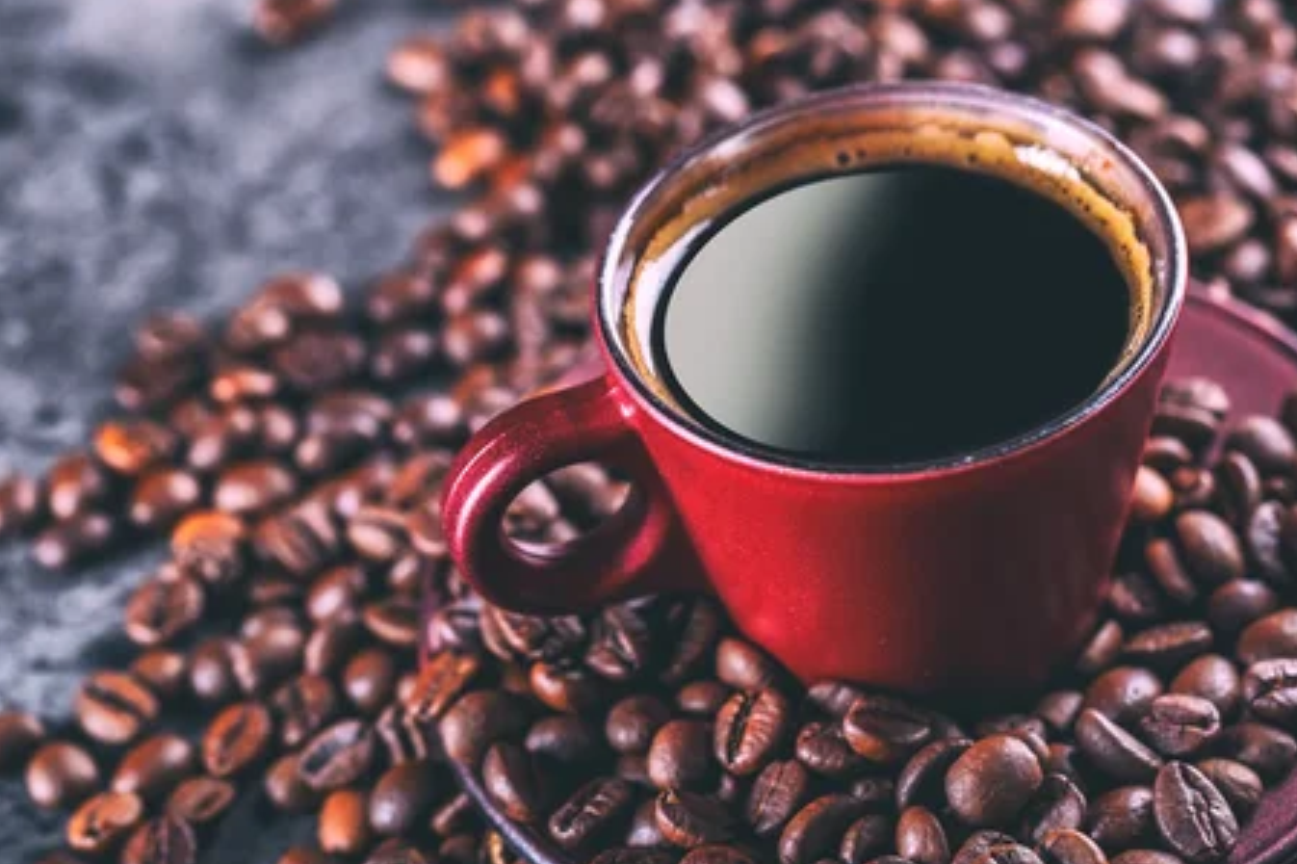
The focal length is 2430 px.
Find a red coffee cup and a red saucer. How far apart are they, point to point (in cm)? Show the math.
Red coffee cup: at (839, 530), depth ≈ 26.7 cm
Red saucer: at (1289, 801), depth ≈ 28.1 cm
Gap in the image plane ≈ 6.2 cm
Depth gap = 28.1 - 26.7 = 1.4 cm
Total distance = √(gap in the image plane² + depth gap²) = √(6.2² + 1.4²) = 6.4 cm
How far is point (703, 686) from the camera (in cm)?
30.4
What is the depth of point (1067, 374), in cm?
28.2
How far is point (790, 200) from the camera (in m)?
0.305
